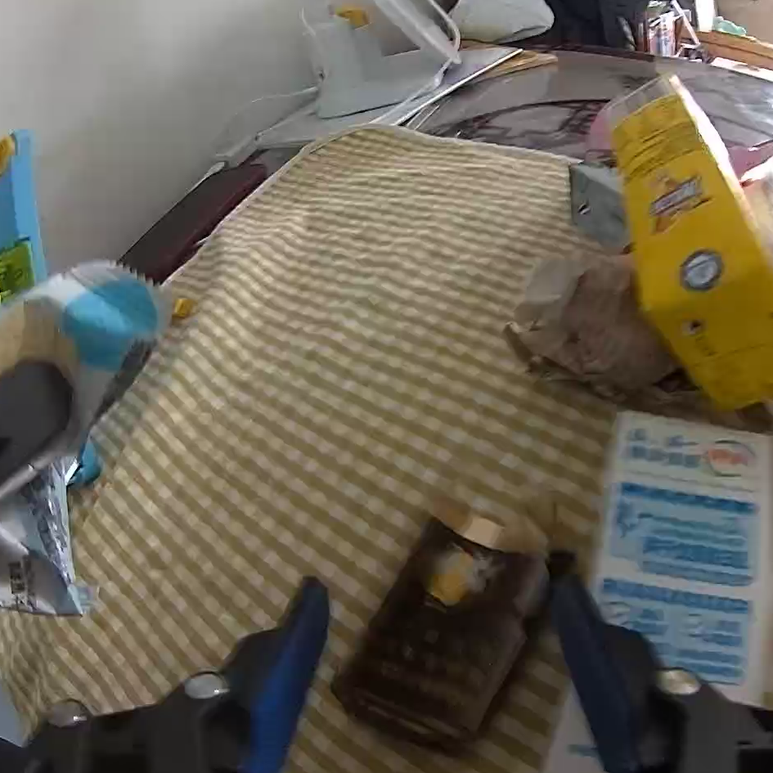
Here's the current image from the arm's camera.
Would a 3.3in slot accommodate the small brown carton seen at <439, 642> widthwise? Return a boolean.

true

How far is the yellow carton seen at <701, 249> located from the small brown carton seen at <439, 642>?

5.2in

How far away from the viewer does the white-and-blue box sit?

4.7in

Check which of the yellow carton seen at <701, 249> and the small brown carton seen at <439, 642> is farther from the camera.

the small brown carton

